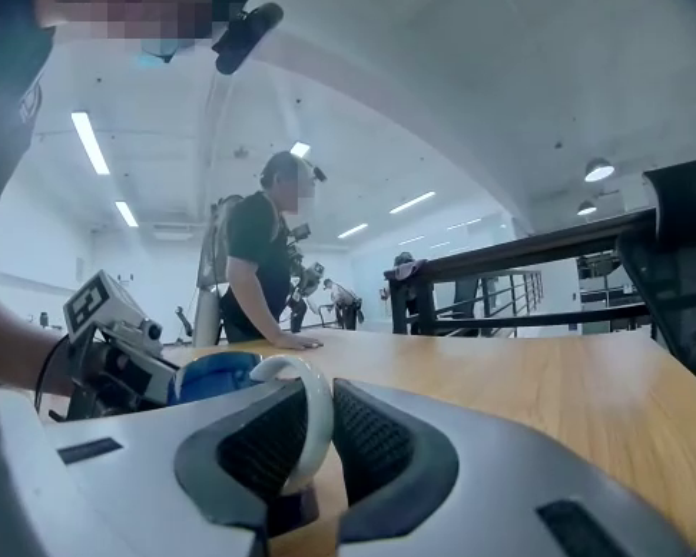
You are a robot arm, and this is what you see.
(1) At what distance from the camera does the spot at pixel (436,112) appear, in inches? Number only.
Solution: 57.9
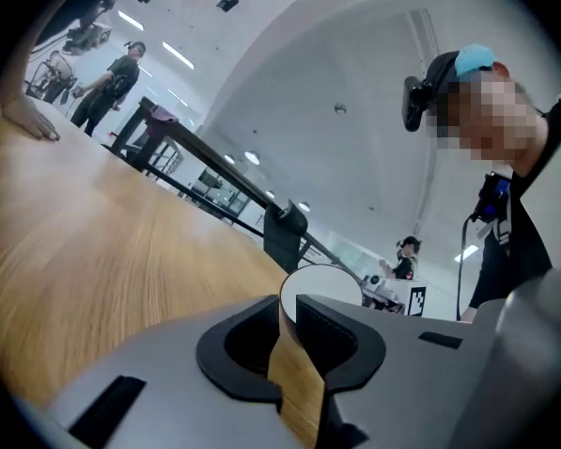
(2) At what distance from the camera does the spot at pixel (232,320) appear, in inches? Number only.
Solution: 2.7
